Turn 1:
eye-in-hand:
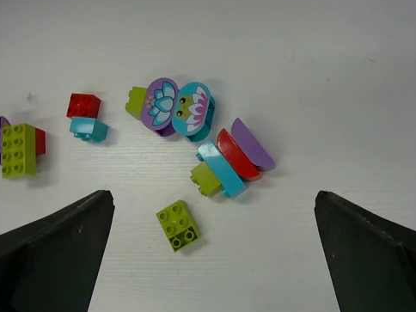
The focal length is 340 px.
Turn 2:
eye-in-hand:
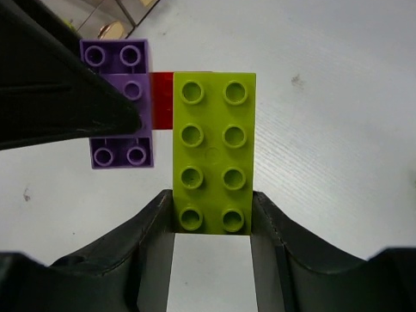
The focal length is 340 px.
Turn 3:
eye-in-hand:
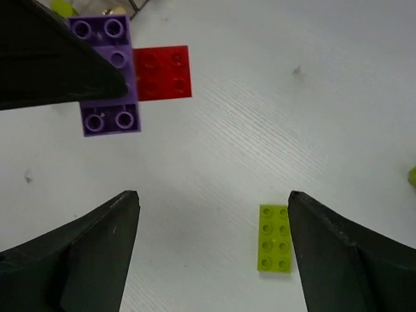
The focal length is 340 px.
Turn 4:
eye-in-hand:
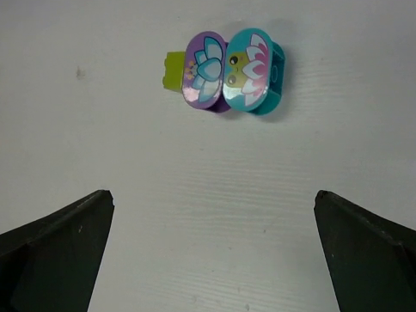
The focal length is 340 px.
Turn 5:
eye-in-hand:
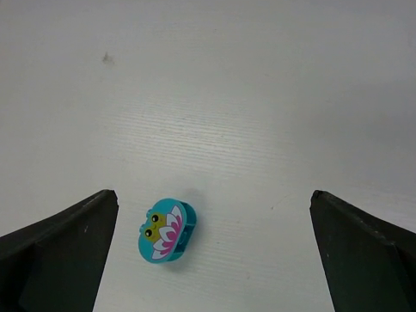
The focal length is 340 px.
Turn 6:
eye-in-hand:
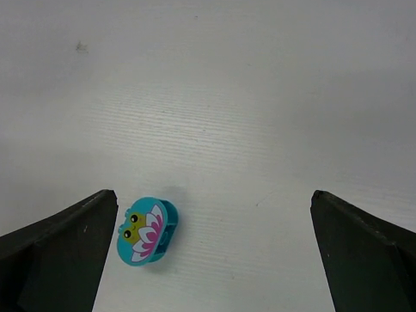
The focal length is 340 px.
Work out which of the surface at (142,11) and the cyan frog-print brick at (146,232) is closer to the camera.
That's the cyan frog-print brick at (146,232).
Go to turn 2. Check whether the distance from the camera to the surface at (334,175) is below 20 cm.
Nope
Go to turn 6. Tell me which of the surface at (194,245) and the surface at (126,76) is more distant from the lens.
The more distant is the surface at (126,76).
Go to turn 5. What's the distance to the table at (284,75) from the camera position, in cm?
The camera is 35.3 cm from the table at (284,75).
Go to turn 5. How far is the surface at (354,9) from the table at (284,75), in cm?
Somewhere around 10.0 cm.
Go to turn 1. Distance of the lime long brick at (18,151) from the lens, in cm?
I'd say 39.6 cm.
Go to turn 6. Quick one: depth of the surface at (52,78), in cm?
About 39.3 cm from the camera.
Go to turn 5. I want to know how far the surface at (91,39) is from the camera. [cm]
That's 43.4 cm.
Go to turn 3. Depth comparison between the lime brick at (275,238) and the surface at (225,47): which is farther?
the surface at (225,47)
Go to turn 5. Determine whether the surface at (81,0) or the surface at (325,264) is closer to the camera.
The surface at (325,264) is the nearer one.
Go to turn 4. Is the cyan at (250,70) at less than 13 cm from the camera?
Nope
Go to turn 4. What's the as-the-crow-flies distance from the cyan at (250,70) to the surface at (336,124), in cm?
About 7.5 cm, straight-line.
